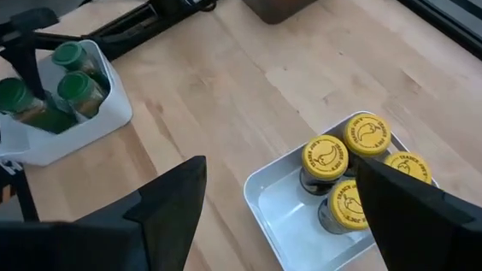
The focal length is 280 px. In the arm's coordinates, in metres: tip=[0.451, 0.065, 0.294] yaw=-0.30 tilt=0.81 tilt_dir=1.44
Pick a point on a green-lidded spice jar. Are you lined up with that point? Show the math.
Green-lidded spice jar: pixel (36, 112)
Spot straight below the gripper: (300, 225)
Error right in the image ~ -0.337 m
Error up in the image ~ 0.132 m
Image right, in the arm's axes = (cos(yaw), sin(yaw)) = (cos(-0.30), sin(-0.30)) = (0.955, -0.296)
Image up, in the arm's axes = (-sin(yaw), cos(yaw)) = (0.296, 0.955)
Move = error right * image right + error up * image up = -0.337 * (0.955, -0.296) + 0.132 * (0.296, 0.955) = (-0.283, 0.226) m
Target = tip + move = (0.451, 0.065) + (-0.283, 0.226) = (0.168, 0.291) m
Length of the move = sqrt((-0.283)**2 + 0.226**2) = 0.362 m
Lined up (within 0.02 m)? 0.362 >= 0.02, so no
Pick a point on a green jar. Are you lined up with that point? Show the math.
Green jar: pixel (70, 55)
Spot straight below the gripper: (300, 225)
Error right in the image ~ -0.313 m
Error up in the image ~ 0.220 m
Image right, in the arm's axes = (cos(yaw), sin(yaw)) = (cos(-0.30), sin(-0.30)) = (0.955, -0.296)
Image up, in the arm's axes = (-sin(yaw), cos(yaw)) = (0.296, 0.955)
Move = error right * image right + error up * image up = -0.313 * (0.955, -0.296) + 0.220 * (0.296, 0.955) = (-0.234, 0.303) m
Target = tip + move = (0.451, 0.065) + (-0.234, 0.303) = (0.217, 0.368) m
Length of the move = sqrt((-0.234)**2 + 0.303**2) = 0.383 m
Lined up (within 0.02 m)? 0.383 >= 0.02, so no
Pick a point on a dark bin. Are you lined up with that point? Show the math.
Dark bin: pixel (273, 6)
Spot straight below the gripper: (300, 225)
Error right in the image ~ -0.025 m
Error up in the image ~ 0.364 m
Image right, in the arm's axes = (cos(yaw), sin(yaw)) = (cos(-0.30), sin(-0.30)) = (0.955, -0.296)
Image up, in the arm's axes = (-sin(yaw), cos(yaw)) = (0.296, 0.955)
Move = error right * image right + error up * image up = -0.025 * (0.955, -0.296) + 0.364 * (0.296, 0.955) = (0.084, 0.355) m
Target = tip + move = (0.451, 0.065) + (0.084, 0.355) = (0.535, 0.420) m
Length of the move = sqrt(0.084**2 + 0.355**2) = 0.365 m
Lined up (within 0.02 m)? 0.365 >= 0.02, so no
